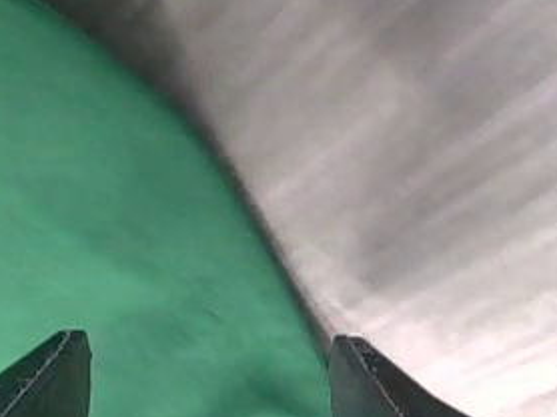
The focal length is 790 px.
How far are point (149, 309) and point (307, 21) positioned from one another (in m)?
0.078

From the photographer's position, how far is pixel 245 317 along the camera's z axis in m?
0.165

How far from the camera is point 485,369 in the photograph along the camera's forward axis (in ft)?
0.540

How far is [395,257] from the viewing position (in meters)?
0.150

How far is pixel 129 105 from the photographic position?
0.131 meters

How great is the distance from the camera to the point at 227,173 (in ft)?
0.476

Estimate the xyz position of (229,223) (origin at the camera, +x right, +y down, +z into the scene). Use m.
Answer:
(-0.010, 0.003, 0.150)

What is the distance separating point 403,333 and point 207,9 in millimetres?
78

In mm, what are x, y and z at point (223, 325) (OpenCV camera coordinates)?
(-12, 25, 168)

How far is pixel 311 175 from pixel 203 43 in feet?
0.101

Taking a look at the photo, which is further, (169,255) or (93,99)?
(169,255)

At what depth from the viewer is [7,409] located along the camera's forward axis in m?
0.095

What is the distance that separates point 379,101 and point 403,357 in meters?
0.063

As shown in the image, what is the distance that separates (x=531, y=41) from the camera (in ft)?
0.388

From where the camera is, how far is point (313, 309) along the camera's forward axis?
16.4 centimetres

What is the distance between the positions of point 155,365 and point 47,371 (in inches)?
2.81

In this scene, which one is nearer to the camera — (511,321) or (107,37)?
(107,37)

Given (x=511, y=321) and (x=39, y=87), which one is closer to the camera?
(x=39, y=87)

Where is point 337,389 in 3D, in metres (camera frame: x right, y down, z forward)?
(0.011, 0.033, 0.142)

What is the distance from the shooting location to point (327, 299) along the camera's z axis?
0.530 feet

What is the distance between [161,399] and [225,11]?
0.330ft
